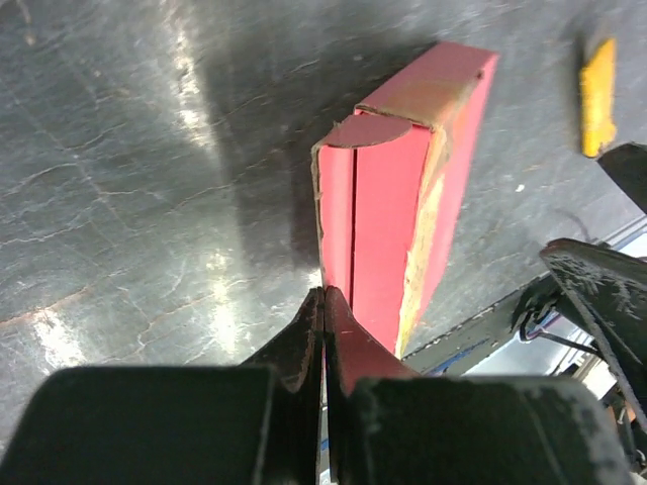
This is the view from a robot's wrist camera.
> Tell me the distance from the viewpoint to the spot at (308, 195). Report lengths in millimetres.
176 millimetres from the camera.
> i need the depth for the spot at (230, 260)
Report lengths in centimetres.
Close to 17.1 centimetres.
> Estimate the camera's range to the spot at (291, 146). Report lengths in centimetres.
15.6 centimetres, roughly.
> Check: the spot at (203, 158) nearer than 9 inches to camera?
Yes
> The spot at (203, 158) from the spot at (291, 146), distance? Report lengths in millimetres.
My estimate is 35 millimetres.
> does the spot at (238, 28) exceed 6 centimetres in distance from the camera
Yes
